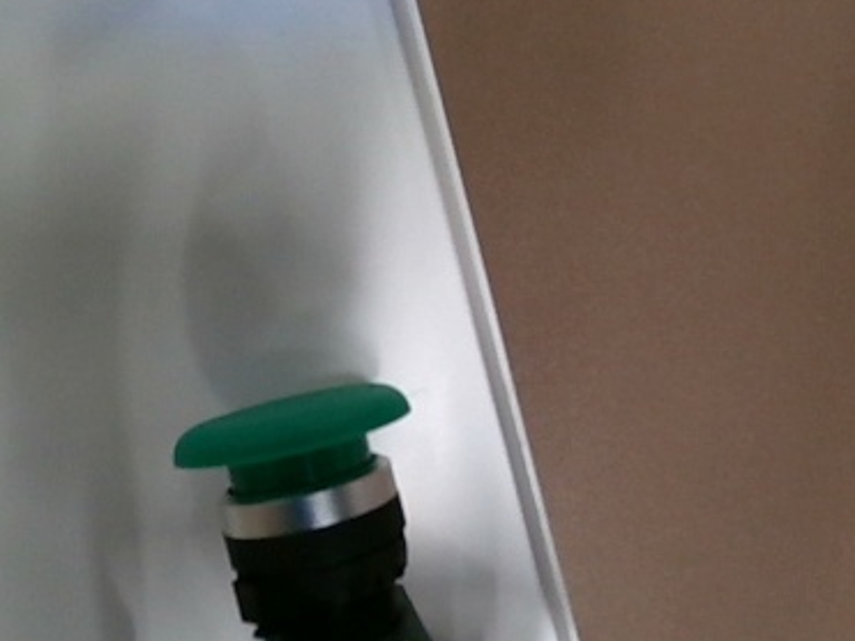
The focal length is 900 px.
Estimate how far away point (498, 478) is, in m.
0.190
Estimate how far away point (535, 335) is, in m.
0.241
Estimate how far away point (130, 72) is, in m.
0.170
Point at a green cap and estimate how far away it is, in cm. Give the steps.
Position in the image: (300, 443)
Edge pixels: (206, 467), (399, 419)
Size in the image = sqrt((399 - 206)^2 + (467 - 419)^2) = 199 px
Real size ≈ 3.2 cm
Distance from the camera = focal length * real size / size in the image = 900 * 3.2 / 199 = 14.5 cm
